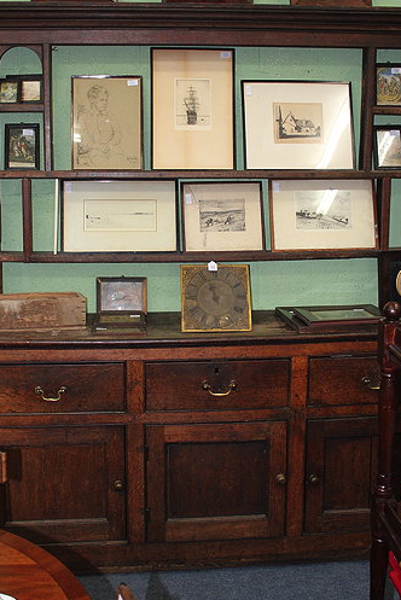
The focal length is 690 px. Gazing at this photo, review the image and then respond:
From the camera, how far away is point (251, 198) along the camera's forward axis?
297cm

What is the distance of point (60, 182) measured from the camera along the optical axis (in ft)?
9.43

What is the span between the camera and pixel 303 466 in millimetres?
2750

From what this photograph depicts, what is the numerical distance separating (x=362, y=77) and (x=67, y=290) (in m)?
1.59

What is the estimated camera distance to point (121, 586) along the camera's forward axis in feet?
3.85

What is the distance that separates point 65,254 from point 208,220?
62 cm

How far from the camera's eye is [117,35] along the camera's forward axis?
2729 mm

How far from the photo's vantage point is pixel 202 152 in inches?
114

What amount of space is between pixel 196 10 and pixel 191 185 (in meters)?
0.70

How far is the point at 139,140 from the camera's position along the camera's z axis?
2.85m

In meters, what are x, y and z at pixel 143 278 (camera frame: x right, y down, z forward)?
(-0.24, -0.09, 2.89)

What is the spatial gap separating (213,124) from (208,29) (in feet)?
1.26

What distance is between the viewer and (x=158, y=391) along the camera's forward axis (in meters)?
2.64

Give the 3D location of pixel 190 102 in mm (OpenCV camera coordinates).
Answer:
(-43, -835, 2867)

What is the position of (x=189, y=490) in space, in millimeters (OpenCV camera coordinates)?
(-45, 747, 2735)

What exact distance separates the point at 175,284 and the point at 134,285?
24 cm

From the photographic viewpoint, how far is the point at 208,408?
2670 mm

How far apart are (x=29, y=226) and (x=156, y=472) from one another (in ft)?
3.65
